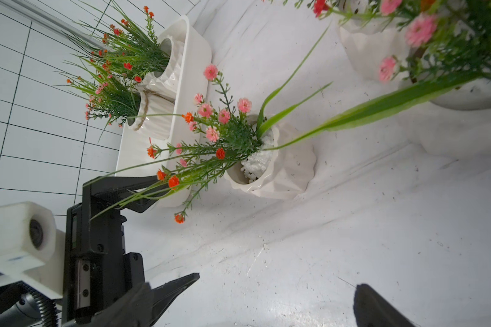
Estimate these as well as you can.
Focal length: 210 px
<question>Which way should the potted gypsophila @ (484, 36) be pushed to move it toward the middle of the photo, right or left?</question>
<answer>left</answer>
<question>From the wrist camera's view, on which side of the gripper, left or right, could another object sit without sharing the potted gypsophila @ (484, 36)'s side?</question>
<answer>left</answer>
